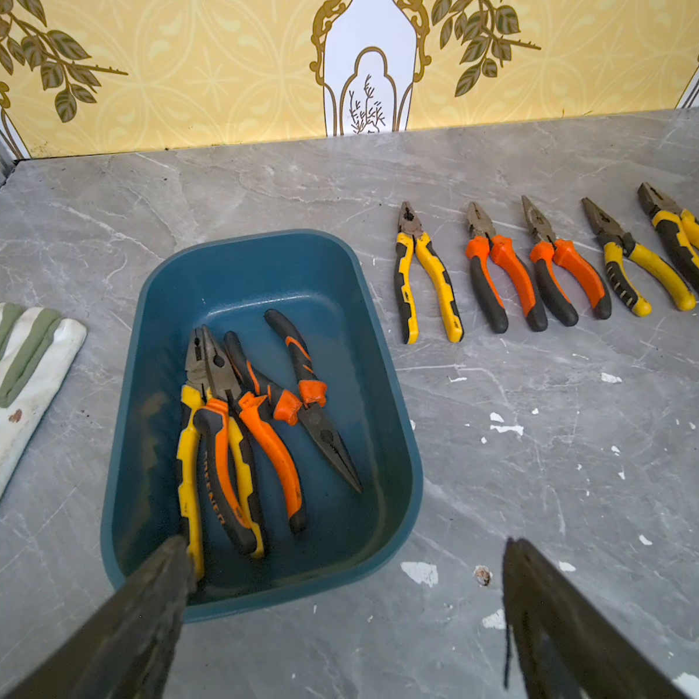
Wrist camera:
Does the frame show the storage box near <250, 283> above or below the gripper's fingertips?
above
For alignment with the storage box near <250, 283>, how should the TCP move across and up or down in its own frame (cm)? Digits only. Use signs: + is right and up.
-7.9, -2.8
